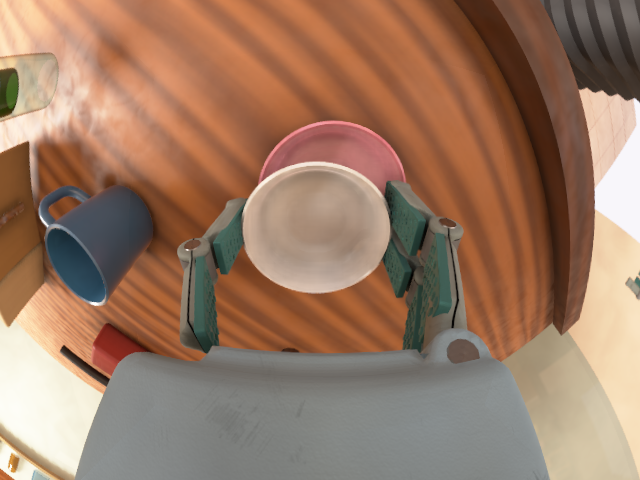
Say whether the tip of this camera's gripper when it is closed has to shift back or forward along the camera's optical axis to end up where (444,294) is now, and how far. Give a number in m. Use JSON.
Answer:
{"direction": "back", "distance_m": 0.074}

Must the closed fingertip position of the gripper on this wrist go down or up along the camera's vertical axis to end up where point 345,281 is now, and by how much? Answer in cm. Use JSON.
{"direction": "down", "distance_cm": 3.3}

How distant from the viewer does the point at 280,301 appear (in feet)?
0.831

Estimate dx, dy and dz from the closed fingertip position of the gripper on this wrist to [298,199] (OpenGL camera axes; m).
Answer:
(-0.010, 0.015, -0.006)

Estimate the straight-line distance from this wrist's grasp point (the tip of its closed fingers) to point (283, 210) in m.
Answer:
0.022

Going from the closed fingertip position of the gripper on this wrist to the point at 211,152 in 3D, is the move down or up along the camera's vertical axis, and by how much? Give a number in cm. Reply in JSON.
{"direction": "up", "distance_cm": 6.0}

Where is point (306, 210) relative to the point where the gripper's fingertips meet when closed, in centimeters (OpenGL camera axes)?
(-0.6, 0.9, -0.9)

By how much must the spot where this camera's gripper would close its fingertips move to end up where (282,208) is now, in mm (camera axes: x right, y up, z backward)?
(-19, 10, -7)

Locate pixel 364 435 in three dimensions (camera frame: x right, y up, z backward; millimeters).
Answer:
(6, -27, -26)

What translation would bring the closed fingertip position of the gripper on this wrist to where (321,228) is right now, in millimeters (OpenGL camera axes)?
(3, -1, -16)

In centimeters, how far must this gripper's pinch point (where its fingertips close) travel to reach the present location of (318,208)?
1.3

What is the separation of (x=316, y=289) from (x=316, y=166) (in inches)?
2.95

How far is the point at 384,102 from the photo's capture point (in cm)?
15.5

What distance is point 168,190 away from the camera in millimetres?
183

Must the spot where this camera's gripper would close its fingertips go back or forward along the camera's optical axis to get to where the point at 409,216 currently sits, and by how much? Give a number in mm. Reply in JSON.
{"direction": "back", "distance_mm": 30}

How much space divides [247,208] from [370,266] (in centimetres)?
7.5

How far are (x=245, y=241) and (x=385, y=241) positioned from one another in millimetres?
75

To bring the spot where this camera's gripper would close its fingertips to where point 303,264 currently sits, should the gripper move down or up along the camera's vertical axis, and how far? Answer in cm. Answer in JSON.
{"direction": "down", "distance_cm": 2.4}

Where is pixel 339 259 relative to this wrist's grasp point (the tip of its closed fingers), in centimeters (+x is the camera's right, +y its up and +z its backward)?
(1.4, -2.1, -2.3)

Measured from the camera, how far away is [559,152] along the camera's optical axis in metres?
0.129
